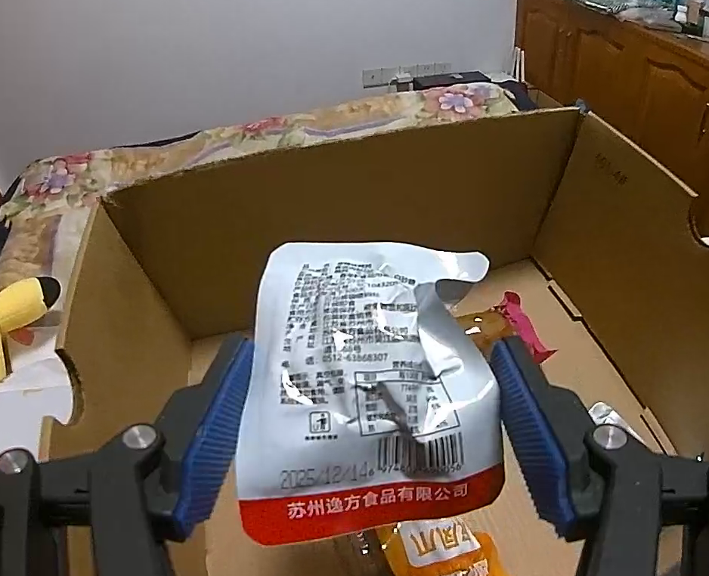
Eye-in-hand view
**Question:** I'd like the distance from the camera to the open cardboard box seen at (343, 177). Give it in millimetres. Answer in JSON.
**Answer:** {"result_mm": 257}

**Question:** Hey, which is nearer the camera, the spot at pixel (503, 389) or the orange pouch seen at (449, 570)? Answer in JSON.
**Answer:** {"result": "spot at pixel (503, 389)"}

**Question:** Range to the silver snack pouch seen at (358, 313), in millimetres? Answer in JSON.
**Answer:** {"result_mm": 119}

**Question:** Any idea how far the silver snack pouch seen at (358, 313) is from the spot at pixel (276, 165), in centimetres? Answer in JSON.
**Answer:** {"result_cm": 14.8}

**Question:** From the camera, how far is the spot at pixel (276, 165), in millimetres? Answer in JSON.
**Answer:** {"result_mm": 241}

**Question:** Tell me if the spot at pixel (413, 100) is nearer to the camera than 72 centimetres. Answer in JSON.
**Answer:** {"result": false}

